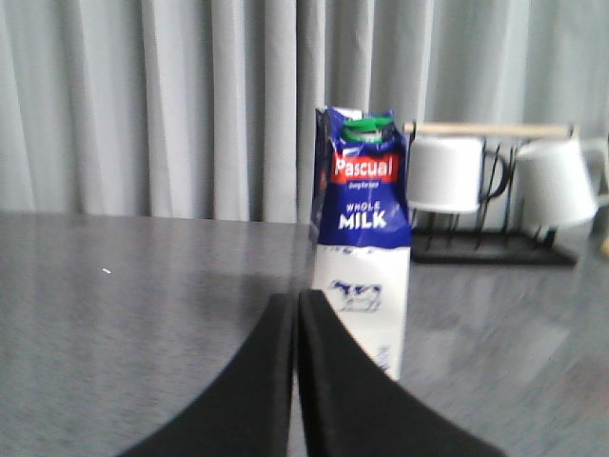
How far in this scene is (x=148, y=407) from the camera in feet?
1.040

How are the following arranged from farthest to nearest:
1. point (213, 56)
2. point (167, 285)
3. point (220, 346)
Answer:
point (213, 56) > point (167, 285) > point (220, 346)

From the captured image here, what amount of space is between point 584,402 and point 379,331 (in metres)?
0.156

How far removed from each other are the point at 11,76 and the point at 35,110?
0.194ft

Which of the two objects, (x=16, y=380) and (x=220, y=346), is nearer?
(x=16, y=380)

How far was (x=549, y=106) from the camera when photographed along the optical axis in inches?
30.08

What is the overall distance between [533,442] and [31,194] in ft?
2.565

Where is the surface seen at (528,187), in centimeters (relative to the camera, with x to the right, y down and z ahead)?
(30.1, -2.7, 63.2)

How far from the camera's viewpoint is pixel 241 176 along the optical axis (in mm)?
770

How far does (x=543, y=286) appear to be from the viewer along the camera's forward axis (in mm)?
562

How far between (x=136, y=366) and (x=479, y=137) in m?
0.530

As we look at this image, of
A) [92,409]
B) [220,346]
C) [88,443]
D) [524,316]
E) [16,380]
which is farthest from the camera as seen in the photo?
[524,316]

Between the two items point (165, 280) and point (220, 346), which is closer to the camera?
point (220, 346)

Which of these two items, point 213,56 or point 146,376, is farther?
point 213,56

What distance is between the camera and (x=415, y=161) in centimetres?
60.5

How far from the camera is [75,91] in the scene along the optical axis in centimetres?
73.9

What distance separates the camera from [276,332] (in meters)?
0.094

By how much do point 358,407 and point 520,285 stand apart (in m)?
0.559

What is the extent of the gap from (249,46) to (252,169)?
7.81 inches

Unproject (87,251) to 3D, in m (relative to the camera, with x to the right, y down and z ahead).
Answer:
(-0.282, 0.058, 0.608)

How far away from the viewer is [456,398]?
1.127ft

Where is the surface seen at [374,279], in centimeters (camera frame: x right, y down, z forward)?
(5.0, 5.2, 33.5)

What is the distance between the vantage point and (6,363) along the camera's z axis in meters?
0.360
